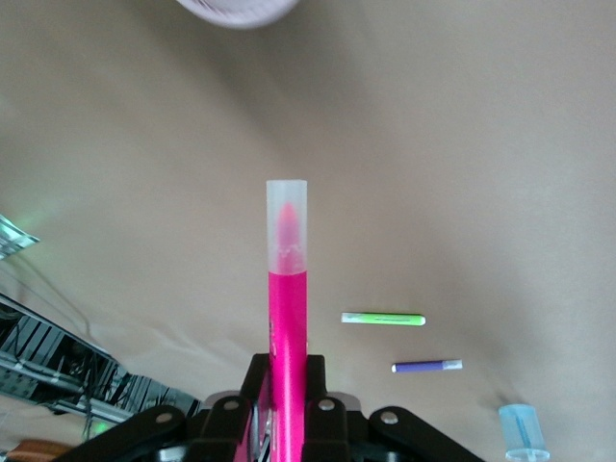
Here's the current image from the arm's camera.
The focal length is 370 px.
nearer item, the spot at pixel <316, 176> vs the spot at pixel <492, 37> = The spot at pixel <492, 37>.
the spot at pixel <316, 176>–the spot at pixel <143, 88> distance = 0.186 m.
camera range to the spot at pixel <409, 374> = 0.768 m.
proximity winner the spot at pixel <143, 88> vs the spot at pixel <295, 236> = The spot at pixel <295, 236>.
lens-to-spot at pixel <365, 326> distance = 0.631 m.
the spot at pixel <529, 389> distance from lens = 0.769 m.
